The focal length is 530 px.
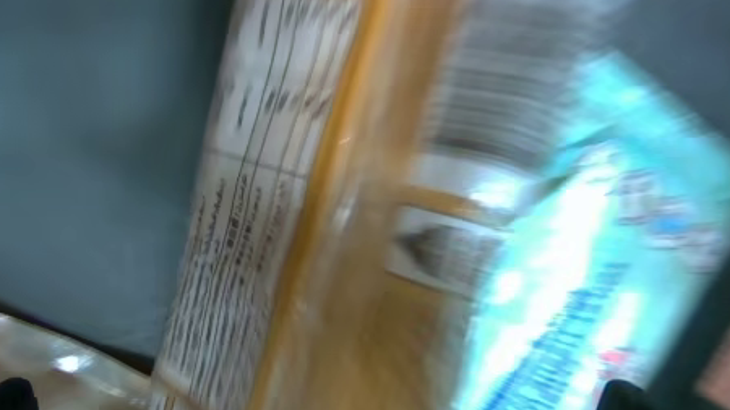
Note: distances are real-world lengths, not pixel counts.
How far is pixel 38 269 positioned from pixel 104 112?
5.0 centimetres

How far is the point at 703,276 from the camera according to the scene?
0.549ft

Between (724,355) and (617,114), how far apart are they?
0.075m

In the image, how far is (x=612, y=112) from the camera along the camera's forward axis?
0.509ft

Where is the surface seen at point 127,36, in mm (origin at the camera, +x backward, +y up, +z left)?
(-136, 45, 64)

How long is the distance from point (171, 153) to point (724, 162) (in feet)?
0.524

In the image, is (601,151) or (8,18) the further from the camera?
(601,151)

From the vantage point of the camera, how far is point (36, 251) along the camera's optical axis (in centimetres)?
14.1

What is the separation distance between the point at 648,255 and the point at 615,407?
0.088m

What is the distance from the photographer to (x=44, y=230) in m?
0.140

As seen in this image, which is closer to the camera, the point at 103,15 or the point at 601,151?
the point at 103,15

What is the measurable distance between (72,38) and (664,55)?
16.3cm

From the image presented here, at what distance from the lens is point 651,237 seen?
0.535 ft

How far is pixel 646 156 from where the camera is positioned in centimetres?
15.9

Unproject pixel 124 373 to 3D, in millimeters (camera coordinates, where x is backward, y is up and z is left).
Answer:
(-148, -50, 72)

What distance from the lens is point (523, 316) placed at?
158 millimetres

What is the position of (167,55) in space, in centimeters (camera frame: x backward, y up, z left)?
(-13.9, 4.0, 5.4)

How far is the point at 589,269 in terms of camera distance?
161 mm

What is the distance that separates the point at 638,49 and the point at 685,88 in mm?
20

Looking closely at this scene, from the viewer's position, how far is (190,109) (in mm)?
143
